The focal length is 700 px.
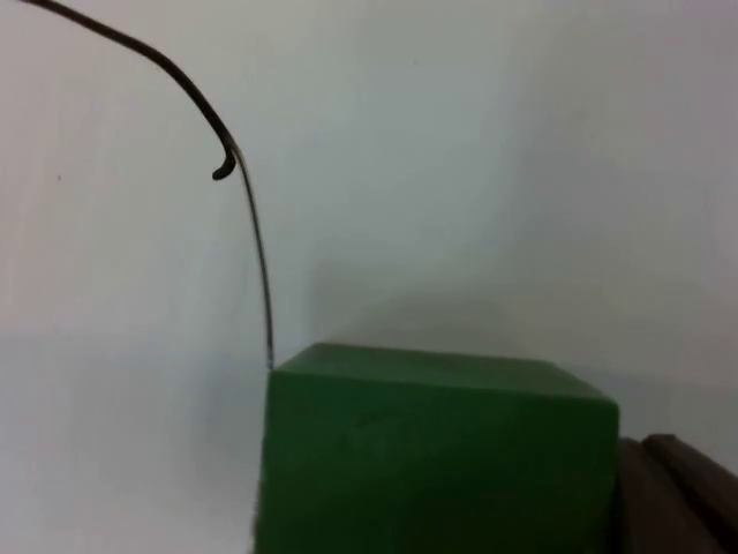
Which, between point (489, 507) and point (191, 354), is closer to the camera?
point (489, 507)

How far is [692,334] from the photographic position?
0.149m

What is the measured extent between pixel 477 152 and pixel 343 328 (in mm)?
48

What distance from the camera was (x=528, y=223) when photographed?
0.152 m

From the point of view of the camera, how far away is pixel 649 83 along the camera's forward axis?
151mm

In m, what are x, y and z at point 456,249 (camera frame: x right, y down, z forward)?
(0.019, -0.010, 0.153)

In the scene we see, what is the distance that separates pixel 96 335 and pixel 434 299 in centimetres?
7.6

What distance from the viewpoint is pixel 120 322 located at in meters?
0.157

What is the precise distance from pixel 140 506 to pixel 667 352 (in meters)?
0.119

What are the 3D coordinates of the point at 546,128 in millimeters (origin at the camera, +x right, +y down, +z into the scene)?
(38, -36, 152)

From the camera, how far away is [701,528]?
0.088 meters

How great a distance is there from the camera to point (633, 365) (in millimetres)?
150

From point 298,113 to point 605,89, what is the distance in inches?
2.62

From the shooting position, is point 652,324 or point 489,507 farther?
point 652,324

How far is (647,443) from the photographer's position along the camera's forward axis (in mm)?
115

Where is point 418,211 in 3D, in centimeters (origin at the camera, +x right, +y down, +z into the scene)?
(1.1, -1.9, 15.3)

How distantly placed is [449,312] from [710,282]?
0.055 m

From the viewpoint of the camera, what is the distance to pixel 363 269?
0.505 feet

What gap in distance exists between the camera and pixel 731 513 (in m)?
0.091

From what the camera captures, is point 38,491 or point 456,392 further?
point 38,491

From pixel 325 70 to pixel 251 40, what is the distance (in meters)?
0.018
